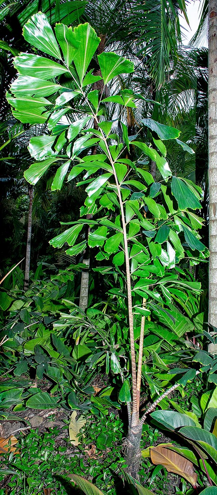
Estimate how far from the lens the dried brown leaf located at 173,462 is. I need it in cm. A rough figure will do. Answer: About 179cm.
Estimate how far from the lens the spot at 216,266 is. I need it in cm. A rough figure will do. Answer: About 212cm.
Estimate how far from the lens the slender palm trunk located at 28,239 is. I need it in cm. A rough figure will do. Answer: About 487cm.
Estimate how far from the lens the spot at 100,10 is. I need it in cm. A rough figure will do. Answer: About 293cm.
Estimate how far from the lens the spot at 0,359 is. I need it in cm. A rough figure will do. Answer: About 284cm.
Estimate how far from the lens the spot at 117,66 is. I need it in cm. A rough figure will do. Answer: About 127cm.
